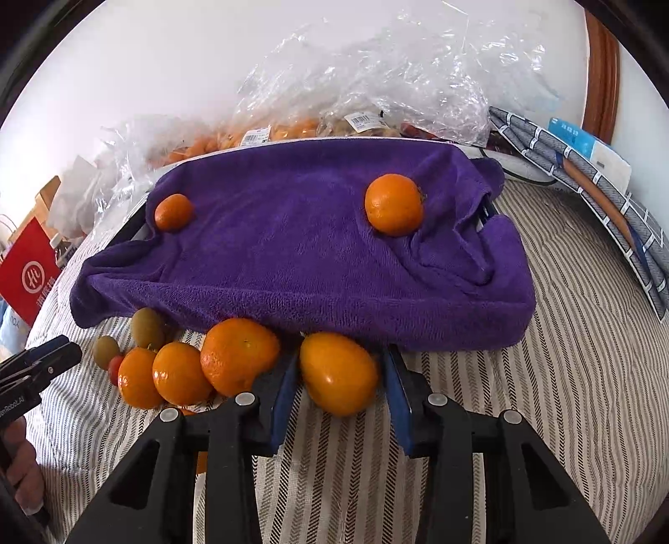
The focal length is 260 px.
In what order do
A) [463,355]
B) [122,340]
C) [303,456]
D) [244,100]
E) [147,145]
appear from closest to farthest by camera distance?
[303,456]
[463,355]
[122,340]
[147,145]
[244,100]

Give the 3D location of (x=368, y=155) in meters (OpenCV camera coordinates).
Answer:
(0.029, -0.132, 0.238)

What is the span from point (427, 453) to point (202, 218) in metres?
0.255

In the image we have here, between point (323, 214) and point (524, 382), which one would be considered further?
point (323, 214)

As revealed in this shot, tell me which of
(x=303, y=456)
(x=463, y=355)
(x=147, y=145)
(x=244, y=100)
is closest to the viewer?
(x=303, y=456)

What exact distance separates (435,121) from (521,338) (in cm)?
24.7

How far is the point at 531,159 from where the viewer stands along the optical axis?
0.209 metres

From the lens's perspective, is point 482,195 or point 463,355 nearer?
point 463,355

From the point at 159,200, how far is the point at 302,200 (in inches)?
6.68

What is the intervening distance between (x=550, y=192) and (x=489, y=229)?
0.206 metres

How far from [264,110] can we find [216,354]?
0.386 metres

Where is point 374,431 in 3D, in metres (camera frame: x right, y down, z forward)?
(0.016, 0.066, 0.103)

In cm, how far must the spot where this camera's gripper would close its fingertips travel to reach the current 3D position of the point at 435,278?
6.9

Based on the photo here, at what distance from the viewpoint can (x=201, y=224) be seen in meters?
0.215

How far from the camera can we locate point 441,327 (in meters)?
0.103

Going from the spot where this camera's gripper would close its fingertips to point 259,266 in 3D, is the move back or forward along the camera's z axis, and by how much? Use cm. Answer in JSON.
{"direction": "forward", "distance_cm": 4.1}

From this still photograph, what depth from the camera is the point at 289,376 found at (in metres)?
0.093

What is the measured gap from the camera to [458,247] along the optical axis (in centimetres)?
15.5

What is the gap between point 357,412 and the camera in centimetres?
10.0

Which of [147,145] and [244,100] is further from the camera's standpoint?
[244,100]

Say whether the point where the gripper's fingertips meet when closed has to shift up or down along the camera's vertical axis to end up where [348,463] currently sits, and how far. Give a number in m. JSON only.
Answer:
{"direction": "down", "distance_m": 0.042}

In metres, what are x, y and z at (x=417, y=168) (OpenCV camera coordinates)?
(0.072, -0.109, 0.216)

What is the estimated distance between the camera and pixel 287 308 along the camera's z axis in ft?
0.360

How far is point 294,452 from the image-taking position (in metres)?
0.098

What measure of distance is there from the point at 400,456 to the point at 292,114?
1.337ft

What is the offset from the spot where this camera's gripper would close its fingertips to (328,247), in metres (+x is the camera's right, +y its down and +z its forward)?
(-0.009, -0.062, 0.046)

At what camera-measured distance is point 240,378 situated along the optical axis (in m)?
0.100
